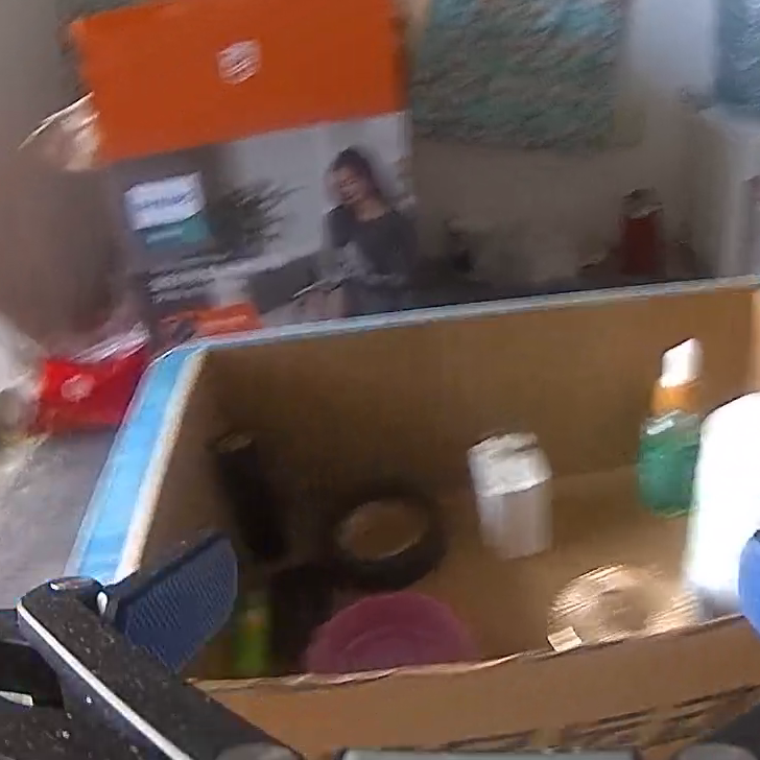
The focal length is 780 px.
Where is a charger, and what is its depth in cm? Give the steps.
Location: (511, 495)
Edge pixels: (503, 435), (526, 557)
Size in pixels = √((526 − 503)² + (557 − 435)²) = 124 px
Real size ≈ 6.7 cm
Depth = focal length × real size / size in pixels = 780 × 6.7 / 124 = 42.1 cm
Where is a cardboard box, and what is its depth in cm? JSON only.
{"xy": [482, 698], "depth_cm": 21.9}
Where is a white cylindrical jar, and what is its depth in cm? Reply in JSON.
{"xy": [759, 490], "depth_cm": 29.4}
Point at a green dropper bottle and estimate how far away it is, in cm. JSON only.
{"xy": [667, 437], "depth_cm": 40.4}
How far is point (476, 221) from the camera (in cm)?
183.0
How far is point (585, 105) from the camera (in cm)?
171.7
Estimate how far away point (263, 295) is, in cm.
116.4
